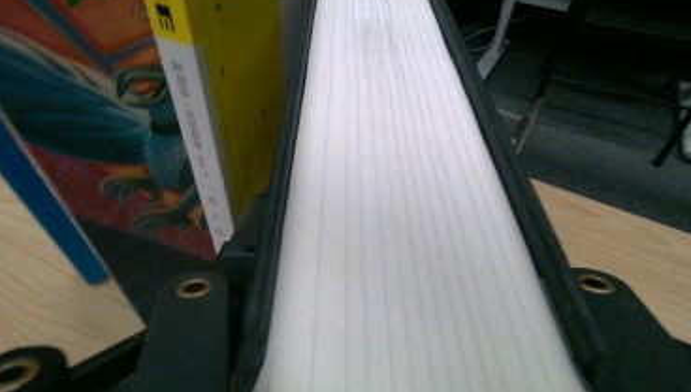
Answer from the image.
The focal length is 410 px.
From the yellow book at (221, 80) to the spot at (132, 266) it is 141 mm.
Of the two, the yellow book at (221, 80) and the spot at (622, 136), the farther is the spot at (622, 136).
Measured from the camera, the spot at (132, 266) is 227 mm away.
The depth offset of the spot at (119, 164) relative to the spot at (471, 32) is -1715 mm.
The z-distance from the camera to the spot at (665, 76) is 1701 mm.
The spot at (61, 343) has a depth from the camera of 254 mm.
